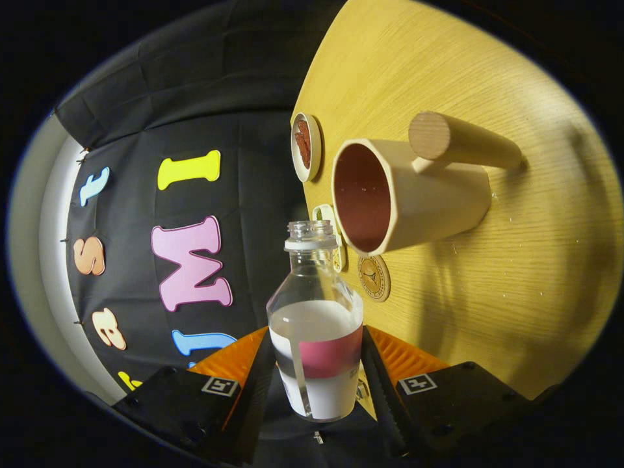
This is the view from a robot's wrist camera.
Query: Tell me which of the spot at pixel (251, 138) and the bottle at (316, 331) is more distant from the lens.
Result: spot at pixel (251, 138)
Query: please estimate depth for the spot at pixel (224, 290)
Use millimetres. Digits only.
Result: 646
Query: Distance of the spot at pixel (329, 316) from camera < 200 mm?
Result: Yes
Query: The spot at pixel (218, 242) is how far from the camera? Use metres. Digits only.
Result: 0.678
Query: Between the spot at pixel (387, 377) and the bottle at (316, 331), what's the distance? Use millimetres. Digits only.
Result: 47
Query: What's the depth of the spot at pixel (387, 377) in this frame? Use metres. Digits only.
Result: 0.072
